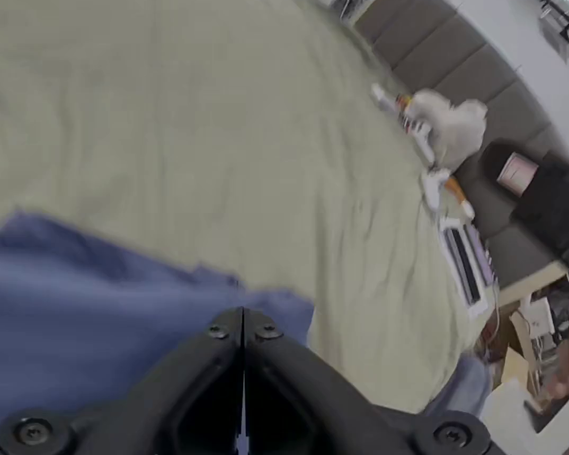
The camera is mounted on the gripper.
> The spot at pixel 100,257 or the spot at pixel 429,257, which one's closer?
spot at pixel 100,257
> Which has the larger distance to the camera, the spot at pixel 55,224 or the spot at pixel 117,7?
spot at pixel 117,7
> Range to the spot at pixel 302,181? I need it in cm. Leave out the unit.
31.4
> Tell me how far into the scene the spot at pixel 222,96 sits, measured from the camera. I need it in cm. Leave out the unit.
28.9
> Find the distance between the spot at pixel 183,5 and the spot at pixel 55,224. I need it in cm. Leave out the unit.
37.0
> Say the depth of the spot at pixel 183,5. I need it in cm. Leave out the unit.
32.7
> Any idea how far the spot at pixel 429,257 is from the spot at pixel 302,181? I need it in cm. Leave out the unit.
27.4
